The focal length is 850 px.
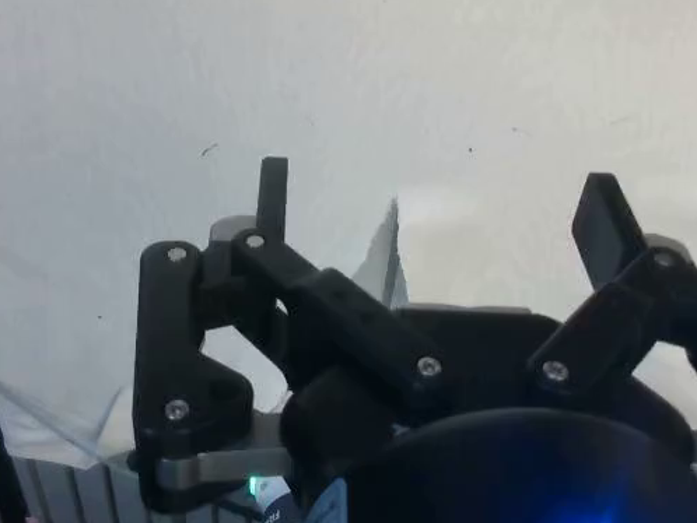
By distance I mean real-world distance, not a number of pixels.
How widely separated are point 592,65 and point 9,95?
0.41 metres

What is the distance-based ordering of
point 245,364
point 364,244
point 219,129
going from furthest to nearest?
point 245,364 > point 364,244 > point 219,129

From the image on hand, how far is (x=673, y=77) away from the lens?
60.7 cm

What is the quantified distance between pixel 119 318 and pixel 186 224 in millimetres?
135

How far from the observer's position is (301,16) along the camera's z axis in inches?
22.49

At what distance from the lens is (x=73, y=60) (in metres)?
0.59

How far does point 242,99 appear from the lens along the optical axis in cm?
61.4

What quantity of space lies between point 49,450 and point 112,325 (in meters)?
0.22

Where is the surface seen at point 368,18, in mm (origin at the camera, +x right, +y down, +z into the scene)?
(13, -160, 573)

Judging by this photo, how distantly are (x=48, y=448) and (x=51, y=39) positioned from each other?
49.0 centimetres

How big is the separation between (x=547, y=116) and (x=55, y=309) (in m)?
0.46

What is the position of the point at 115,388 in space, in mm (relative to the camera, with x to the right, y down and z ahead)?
(-232, 126, 836)

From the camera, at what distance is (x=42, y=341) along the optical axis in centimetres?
79.2

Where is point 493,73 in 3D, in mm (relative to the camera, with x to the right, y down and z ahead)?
(100, -130, 602)

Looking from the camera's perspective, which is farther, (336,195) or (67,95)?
(336,195)

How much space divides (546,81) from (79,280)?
420 mm

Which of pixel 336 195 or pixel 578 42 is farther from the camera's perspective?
pixel 336 195

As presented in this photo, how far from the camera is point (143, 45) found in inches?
23.07

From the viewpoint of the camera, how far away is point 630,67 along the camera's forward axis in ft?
1.97

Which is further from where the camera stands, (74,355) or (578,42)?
(74,355)

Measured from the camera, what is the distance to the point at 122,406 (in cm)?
84.5

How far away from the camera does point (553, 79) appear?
60.6 cm

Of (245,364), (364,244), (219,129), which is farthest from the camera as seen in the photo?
(245,364)
